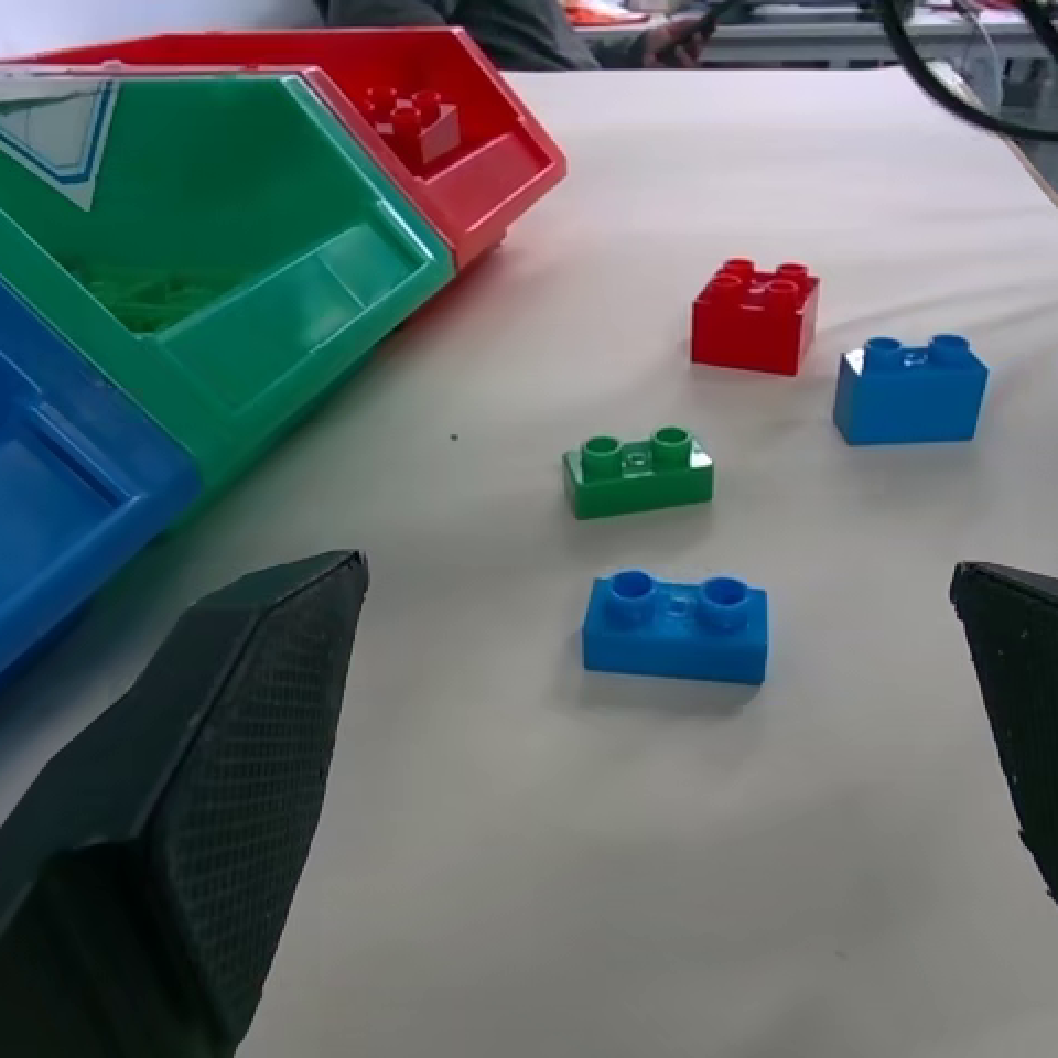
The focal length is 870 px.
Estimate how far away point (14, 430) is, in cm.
14.0
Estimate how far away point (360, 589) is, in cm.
10.1
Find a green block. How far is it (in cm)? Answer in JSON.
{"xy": [662, 472], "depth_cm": 19.8}
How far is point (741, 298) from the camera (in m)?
0.256
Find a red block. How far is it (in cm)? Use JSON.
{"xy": [757, 318], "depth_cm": 25.2}
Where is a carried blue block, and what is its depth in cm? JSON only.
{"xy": [36, 479], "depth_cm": 13.8}
